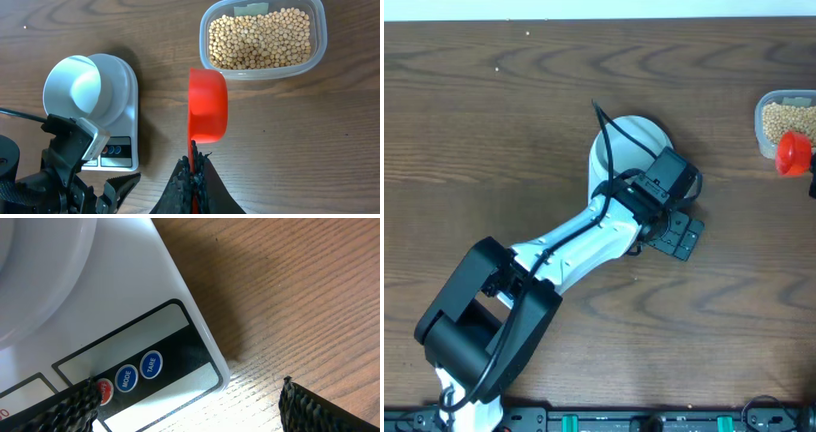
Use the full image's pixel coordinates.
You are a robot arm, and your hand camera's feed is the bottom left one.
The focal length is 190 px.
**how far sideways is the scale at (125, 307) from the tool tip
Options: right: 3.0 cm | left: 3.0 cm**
left: 3.0 cm

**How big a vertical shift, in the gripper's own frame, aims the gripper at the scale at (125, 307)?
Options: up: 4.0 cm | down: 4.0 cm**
up: 4.0 cm

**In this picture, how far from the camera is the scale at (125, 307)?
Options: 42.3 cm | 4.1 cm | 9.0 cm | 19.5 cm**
9.0 cm

